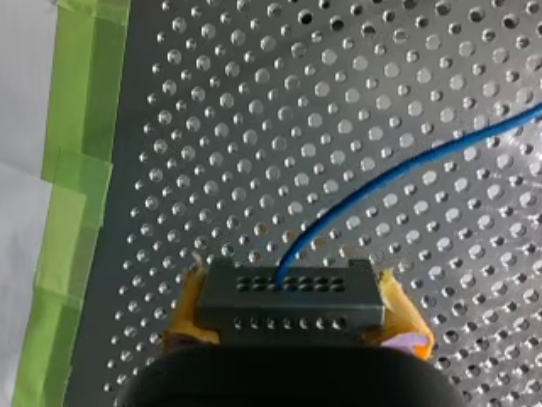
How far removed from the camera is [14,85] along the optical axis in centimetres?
36.5

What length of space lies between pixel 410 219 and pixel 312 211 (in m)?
0.064

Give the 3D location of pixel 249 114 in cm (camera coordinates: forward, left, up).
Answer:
(33.8, 1.4, 5.8)

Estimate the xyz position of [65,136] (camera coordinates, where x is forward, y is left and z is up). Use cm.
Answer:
(36.3, 14.4, 4.7)

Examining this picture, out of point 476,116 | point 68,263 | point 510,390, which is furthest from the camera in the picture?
point 68,263

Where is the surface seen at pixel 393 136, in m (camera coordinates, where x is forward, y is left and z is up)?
(0.324, -0.078, 0.042)

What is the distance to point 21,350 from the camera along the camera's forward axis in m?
0.400

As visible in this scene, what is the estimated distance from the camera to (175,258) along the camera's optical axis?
364mm

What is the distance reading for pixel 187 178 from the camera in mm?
355

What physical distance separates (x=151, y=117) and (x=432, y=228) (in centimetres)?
20.2

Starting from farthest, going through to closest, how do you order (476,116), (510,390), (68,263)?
1. (68,263)
2. (510,390)
3. (476,116)

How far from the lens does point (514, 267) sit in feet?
1.061

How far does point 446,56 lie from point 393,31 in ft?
0.116

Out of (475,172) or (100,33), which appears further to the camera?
(100,33)

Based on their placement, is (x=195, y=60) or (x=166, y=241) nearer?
(x=195, y=60)

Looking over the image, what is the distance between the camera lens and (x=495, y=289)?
0.328 m

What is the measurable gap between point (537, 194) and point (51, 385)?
14.84 inches

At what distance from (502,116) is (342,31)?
0.362ft

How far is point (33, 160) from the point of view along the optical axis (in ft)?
1.218

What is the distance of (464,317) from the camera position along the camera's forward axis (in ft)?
1.097

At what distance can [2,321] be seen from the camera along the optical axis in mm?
401

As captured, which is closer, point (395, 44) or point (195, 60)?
point (395, 44)

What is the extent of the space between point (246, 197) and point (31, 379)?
22.8 centimetres
